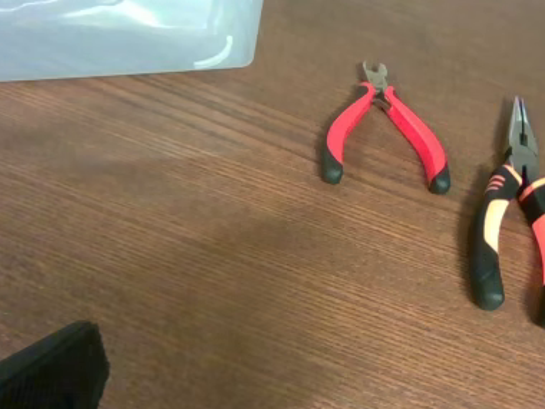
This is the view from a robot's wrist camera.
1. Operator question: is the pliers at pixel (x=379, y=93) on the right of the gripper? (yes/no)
yes
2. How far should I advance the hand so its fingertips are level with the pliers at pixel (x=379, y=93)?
Roughly 23.2cm.
